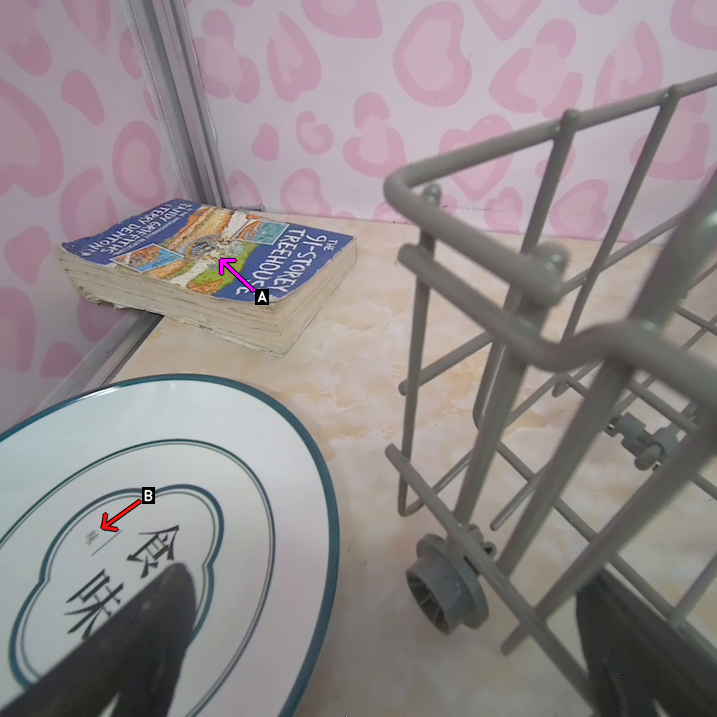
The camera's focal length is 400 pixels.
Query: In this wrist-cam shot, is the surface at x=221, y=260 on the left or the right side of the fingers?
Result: left
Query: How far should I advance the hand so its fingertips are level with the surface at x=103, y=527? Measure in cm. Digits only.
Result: 8.5
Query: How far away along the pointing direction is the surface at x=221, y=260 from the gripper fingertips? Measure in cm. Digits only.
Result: 25.6
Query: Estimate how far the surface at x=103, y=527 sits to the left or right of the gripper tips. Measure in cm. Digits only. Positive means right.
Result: -13.8
